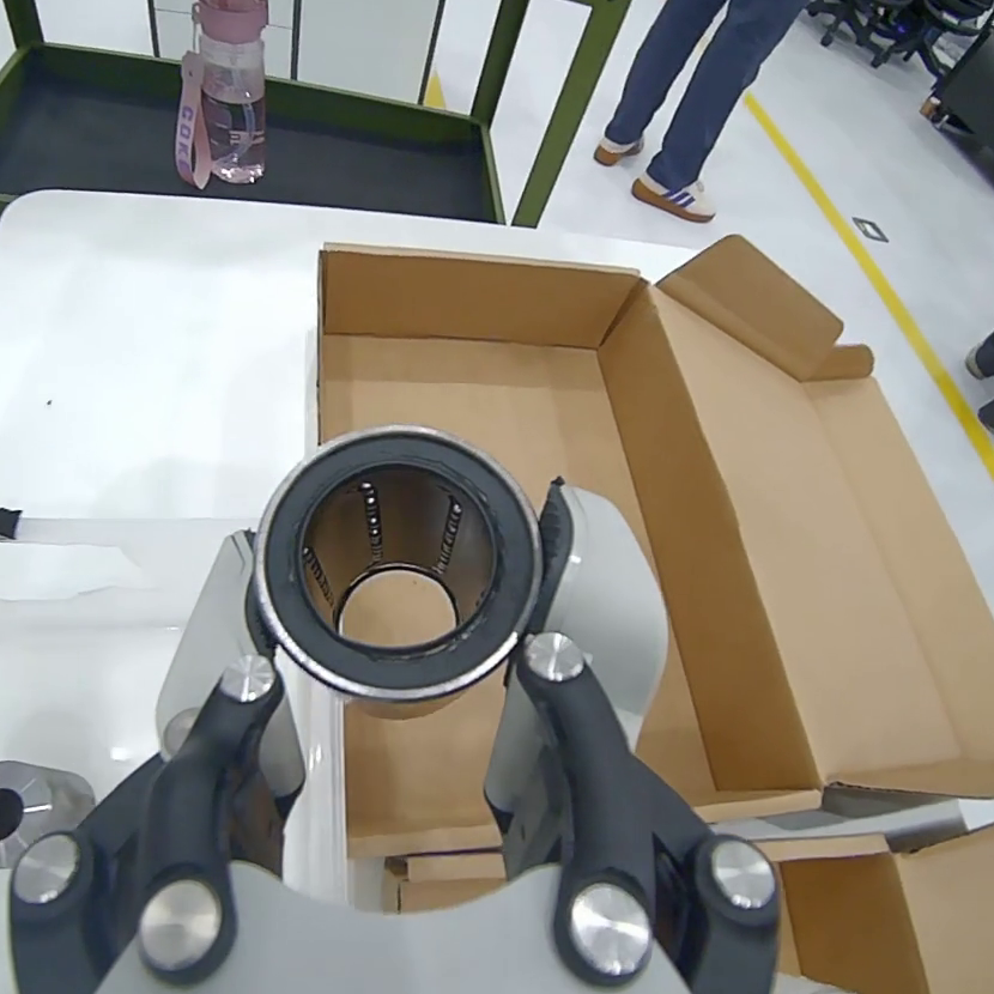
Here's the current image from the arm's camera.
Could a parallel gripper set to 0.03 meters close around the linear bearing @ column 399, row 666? No
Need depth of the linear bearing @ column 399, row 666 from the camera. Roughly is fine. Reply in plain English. The linear bearing @ column 399, row 666 has a depth from the camera of 10 centimeters.
